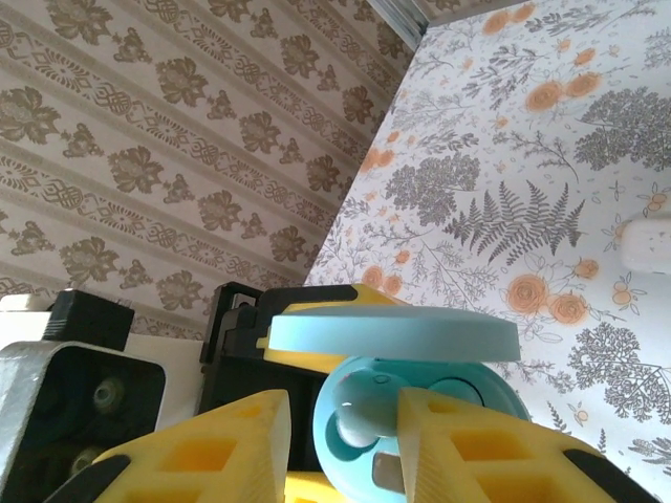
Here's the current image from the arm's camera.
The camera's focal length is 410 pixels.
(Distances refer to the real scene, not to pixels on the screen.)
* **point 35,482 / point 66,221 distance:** 21.4 inches.
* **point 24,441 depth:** 3.7 inches.
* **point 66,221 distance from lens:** 21.3 inches.
